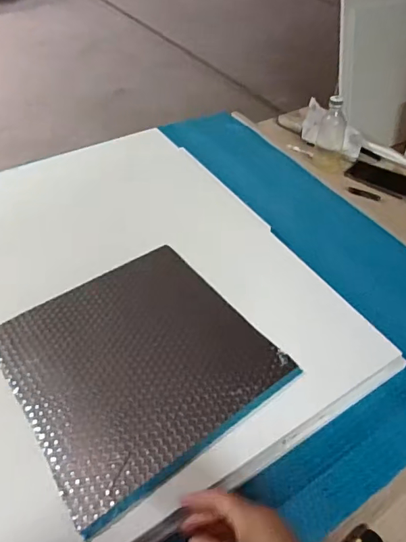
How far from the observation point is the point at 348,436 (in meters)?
0.655

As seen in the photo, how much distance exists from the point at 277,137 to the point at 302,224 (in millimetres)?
434

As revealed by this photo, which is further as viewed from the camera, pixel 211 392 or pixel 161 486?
pixel 211 392

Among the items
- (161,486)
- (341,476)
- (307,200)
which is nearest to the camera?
(161,486)

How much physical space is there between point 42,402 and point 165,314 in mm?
215

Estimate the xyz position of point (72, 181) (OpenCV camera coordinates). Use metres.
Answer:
(-0.287, -0.198, 1.029)

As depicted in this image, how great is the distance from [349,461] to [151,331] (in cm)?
34.1

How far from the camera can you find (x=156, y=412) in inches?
24.23

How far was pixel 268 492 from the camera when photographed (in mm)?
600

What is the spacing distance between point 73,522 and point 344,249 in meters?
0.647

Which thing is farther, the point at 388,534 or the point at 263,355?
the point at 263,355

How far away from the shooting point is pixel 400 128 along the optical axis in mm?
2608

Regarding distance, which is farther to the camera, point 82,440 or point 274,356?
point 274,356

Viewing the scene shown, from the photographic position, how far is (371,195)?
108.7 cm

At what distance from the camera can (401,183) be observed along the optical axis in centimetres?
110.2

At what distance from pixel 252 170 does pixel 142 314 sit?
51.1cm

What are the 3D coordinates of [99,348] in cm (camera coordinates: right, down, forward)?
(-15.3, 11.4, 69.6)

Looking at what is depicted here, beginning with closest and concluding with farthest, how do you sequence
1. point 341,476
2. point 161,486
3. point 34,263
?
point 161,486 < point 341,476 < point 34,263

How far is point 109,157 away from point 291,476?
0.766m

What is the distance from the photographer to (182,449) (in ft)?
1.909

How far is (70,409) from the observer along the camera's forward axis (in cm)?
62.0

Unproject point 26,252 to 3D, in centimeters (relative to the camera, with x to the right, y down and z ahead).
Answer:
(-34.7, -3.8, 92.7)

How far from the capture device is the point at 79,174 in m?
1.038
